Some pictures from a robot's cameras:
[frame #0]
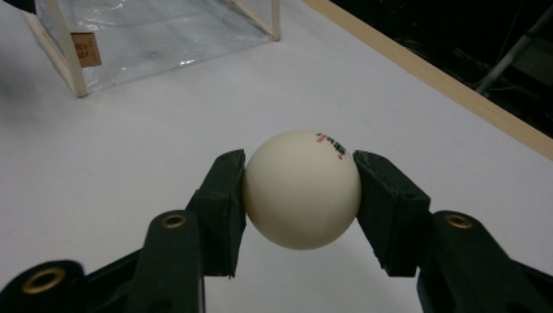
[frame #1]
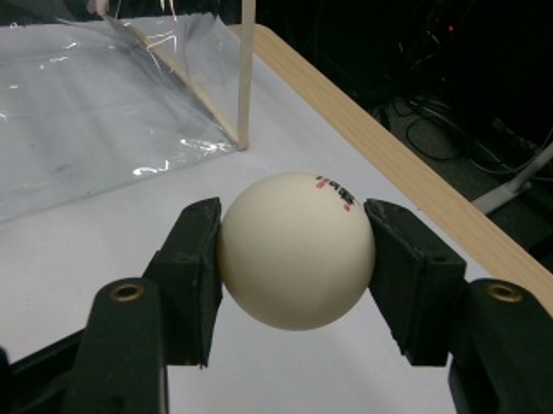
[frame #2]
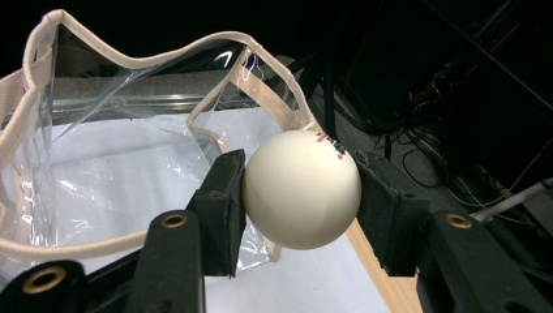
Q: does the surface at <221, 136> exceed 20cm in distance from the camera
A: yes
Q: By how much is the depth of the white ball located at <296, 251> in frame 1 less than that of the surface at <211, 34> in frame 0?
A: 28.4cm
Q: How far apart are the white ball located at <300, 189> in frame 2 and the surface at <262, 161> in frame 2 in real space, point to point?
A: 1.5cm
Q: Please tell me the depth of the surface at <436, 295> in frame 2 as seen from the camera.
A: 6.5cm
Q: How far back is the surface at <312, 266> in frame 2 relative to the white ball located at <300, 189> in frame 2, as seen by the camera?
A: 28.7cm
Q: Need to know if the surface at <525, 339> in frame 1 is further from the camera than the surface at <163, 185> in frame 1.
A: no
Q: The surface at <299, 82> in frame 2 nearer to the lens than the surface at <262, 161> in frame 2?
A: no
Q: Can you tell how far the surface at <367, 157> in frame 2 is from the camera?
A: 9.6cm
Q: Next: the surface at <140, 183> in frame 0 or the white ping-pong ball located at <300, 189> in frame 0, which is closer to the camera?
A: the white ping-pong ball located at <300, 189> in frame 0
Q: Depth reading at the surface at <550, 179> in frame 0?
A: 28.7cm
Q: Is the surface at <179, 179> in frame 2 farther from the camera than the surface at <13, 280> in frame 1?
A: yes
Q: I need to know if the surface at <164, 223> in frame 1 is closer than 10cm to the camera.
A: no
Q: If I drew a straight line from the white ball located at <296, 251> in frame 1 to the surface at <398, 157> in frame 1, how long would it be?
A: 40.2cm
